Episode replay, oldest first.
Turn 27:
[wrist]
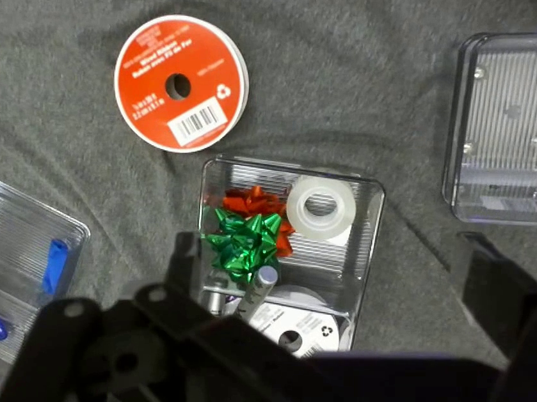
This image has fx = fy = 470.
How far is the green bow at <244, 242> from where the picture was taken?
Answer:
35.7 cm
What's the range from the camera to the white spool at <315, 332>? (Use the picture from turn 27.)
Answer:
38.3 cm
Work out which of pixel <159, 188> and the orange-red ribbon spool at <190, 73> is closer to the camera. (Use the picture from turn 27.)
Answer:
The orange-red ribbon spool at <190, 73>
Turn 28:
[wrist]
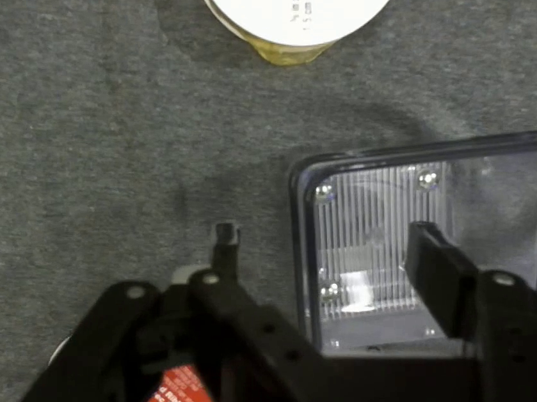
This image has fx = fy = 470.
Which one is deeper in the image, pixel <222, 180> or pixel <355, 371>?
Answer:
Pixel <222, 180>
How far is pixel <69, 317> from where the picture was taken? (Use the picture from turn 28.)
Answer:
24.6 cm
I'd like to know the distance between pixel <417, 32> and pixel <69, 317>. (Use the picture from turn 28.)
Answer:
23.3 cm
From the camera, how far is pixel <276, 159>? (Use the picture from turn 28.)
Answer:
24.4 cm
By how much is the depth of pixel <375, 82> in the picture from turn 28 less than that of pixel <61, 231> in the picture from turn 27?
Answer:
18.8 cm
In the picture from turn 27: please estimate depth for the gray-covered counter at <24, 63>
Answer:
38.3 cm
